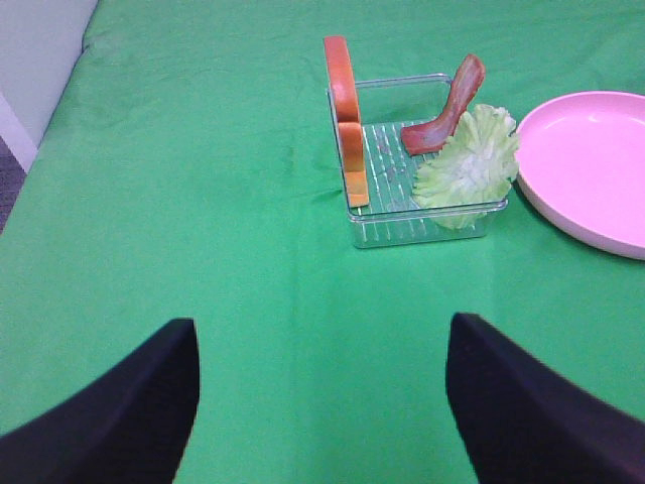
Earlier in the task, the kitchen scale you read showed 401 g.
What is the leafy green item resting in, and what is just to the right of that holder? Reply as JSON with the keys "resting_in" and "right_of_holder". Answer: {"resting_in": "wire rack", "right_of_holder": "pink plate"}
So how far away from us is the surface at (551, 393) in this picture in inches? A rough figure will do. Use a full sentence. Answer: From the viewpoint of this photo, the surface at (551, 393) is 3 inches away.
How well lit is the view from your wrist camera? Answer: Brightly and evenly lit
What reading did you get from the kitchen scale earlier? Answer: The kitchen scale showed 401 g.
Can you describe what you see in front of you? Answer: I see a green surface with a wire rack holding an upright orange-brown slice, a reddish-brown strip and a piece of leafy lettuce. Part of a round pink plate is to the right, and the two dark tips of my gripper show at the bottom.
